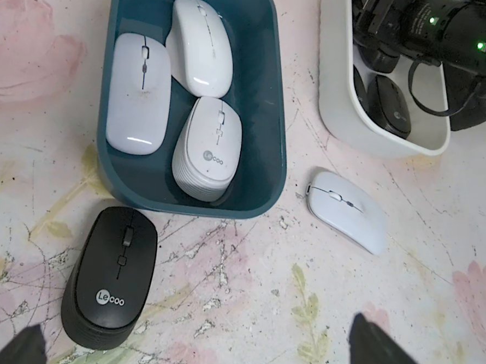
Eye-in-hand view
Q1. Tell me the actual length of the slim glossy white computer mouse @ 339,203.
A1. 10.2 cm

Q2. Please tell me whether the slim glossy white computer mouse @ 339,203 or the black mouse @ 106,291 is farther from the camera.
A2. the slim glossy white computer mouse

